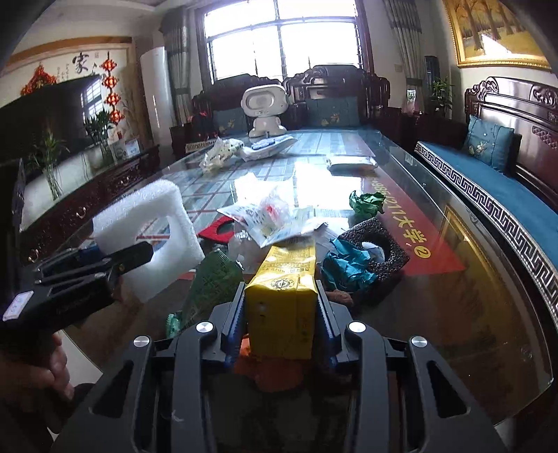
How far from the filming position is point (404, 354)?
0.062m

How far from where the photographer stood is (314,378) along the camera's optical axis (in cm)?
13.5

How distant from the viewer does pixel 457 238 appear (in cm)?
24.0

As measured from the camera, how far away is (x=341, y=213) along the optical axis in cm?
33.2

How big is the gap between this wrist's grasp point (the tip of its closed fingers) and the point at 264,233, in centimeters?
8.4

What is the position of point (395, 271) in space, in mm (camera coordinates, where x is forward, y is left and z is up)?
(190, -118, -38)

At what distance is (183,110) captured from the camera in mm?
2128

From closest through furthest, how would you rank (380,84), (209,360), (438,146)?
(209,360), (438,146), (380,84)

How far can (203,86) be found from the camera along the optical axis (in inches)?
80.29

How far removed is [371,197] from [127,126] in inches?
108.03

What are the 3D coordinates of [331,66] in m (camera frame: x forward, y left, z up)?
(1.634, -0.545, 1.705)

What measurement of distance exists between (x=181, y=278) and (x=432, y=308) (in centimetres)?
28.7

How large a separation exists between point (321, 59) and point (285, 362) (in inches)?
103.24

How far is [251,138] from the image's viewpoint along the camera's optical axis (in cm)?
109.4

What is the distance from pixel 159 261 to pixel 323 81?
7.592 feet

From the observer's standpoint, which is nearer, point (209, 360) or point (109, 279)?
point (209, 360)

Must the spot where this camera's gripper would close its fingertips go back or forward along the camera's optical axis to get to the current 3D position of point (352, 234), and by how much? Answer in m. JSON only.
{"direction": "forward", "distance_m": 0.080}

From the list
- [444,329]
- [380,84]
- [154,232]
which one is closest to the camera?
[444,329]

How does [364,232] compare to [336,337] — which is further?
[364,232]

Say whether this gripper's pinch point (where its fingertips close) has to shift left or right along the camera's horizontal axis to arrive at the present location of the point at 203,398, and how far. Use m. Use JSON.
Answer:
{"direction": "left", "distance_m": 0.022}

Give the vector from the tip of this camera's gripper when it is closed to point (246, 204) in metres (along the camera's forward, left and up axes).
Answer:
(0.086, 0.034, 0.067)

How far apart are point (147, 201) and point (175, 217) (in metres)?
0.029

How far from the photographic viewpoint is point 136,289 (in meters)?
0.154

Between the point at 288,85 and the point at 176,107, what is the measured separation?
1.381 metres

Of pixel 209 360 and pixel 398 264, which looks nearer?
pixel 209 360

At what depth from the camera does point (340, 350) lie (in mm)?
68

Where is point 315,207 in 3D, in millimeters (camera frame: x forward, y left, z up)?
(356, -64, 46)
